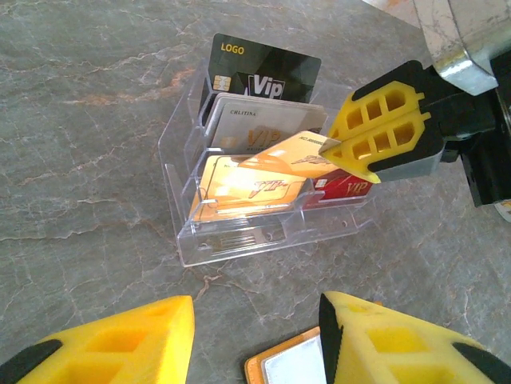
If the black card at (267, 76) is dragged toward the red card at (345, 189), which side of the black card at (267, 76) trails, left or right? left
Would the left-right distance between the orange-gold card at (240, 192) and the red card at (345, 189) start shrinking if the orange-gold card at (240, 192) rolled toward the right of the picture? yes
